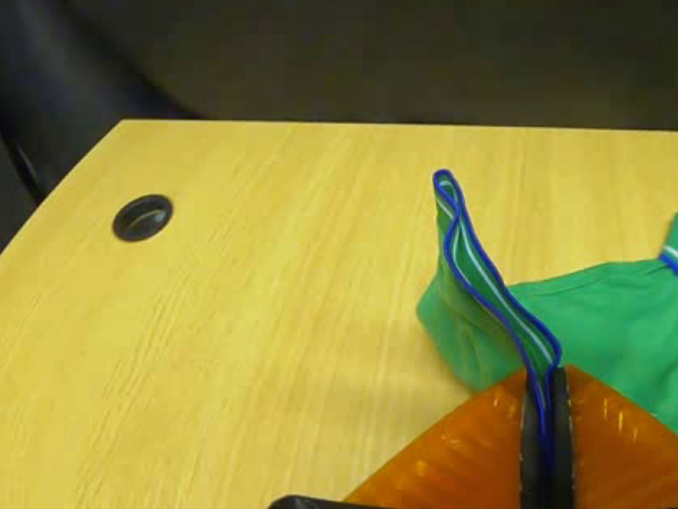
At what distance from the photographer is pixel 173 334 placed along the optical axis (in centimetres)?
33.4

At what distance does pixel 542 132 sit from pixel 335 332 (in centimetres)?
25.4

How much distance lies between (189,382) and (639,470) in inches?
10.55

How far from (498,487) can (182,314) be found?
28.3 cm

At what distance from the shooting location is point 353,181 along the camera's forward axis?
0.401 meters

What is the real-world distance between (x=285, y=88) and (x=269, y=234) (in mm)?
165

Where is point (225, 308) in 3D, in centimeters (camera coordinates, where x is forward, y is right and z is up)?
(34.0, -7.7, -4.1)

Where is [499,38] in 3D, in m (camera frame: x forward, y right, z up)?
(0.342, 0.112, 0.183)

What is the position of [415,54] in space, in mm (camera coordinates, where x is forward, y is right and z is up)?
(379, 53, 177)

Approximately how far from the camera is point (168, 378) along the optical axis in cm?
31.1

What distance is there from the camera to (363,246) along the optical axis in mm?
352

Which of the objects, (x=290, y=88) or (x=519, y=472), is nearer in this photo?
(x=519, y=472)

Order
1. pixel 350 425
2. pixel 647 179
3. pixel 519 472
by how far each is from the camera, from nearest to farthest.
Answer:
pixel 519 472
pixel 350 425
pixel 647 179

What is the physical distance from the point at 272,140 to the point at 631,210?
0.314 meters

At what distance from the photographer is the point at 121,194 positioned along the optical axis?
0.458m

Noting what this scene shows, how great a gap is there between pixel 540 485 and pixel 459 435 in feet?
0.088

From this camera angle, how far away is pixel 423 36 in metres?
0.363

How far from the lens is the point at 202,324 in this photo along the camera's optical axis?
334 millimetres

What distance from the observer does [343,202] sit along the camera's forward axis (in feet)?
1.265

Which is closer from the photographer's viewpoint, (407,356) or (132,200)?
(407,356)

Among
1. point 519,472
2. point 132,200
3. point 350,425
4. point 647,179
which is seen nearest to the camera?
point 519,472

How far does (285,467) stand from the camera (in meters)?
0.254

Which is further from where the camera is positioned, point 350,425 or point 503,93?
point 503,93
